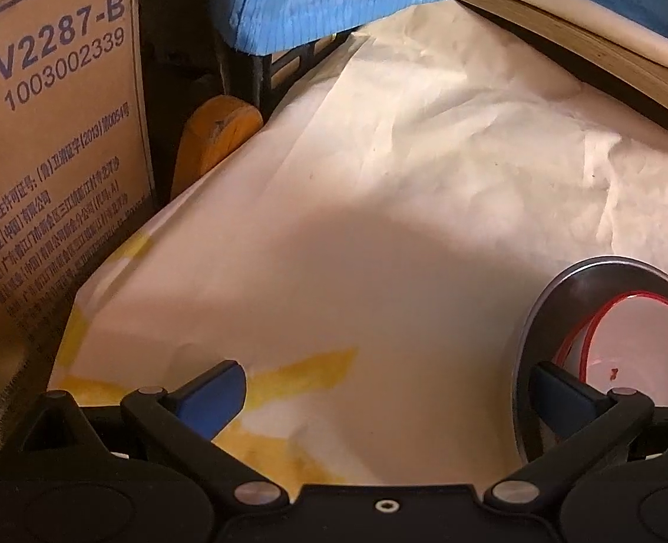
In the actual world, the surface at (x=470, y=32) is how far from the surface at (x=653, y=69)?
Answer: 13.4 centimeters
I need the actual distance from the surface at (x=206, y=106) to the surface at (x=425, y=38), not the on-screen one.
Answer: 17.4 centimeters
I want to know how far the surface at (x=653, y=69) is from the camera.
Answer: 21.9 centimeters
